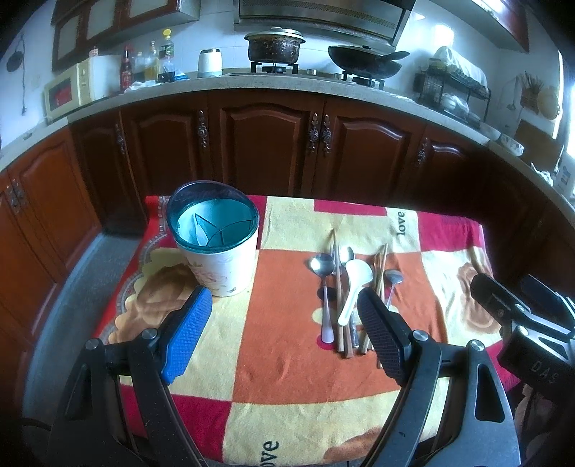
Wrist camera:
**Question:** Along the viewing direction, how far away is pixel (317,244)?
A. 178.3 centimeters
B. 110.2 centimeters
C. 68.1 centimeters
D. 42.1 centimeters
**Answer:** D. 42.1 centimeters

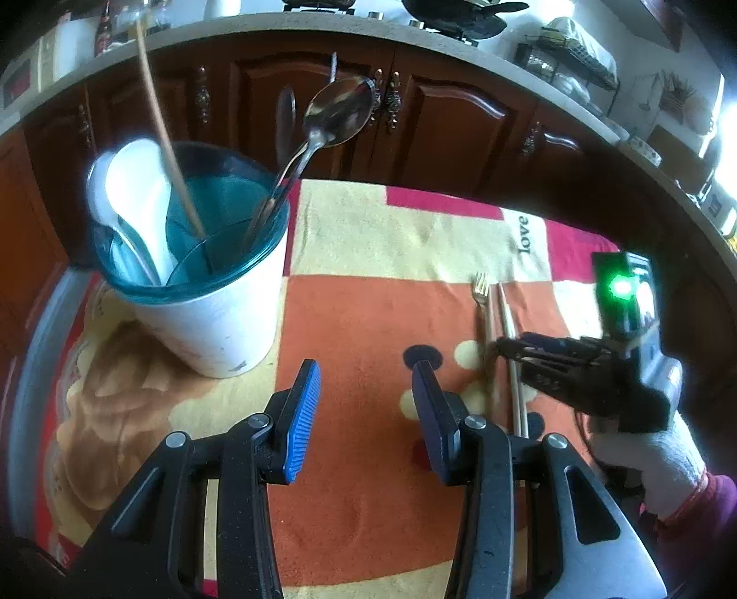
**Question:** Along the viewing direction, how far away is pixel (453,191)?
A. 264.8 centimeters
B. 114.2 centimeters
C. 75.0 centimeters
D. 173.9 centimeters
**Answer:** C. 75.0 centimeters

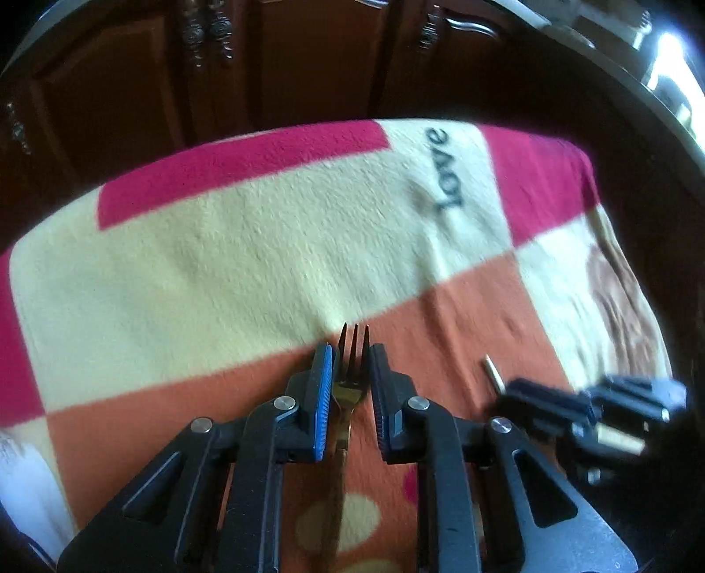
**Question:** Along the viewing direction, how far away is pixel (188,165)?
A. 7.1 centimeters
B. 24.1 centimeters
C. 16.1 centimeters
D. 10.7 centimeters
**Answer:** D. 10.7 centimeters

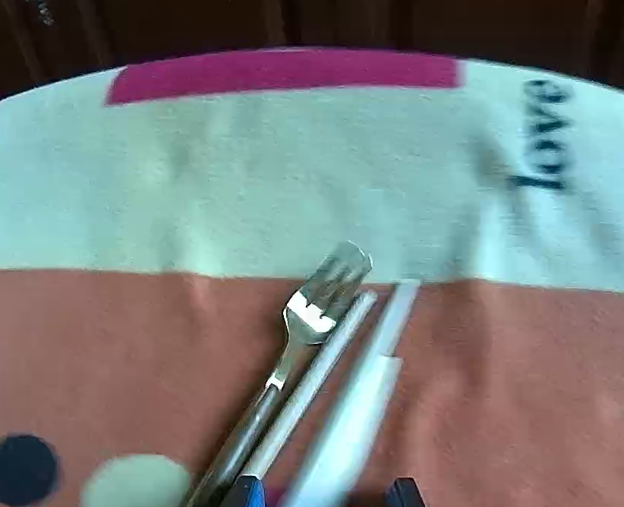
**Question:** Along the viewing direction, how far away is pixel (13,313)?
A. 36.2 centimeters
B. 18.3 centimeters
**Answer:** B. 18.3 centimeters

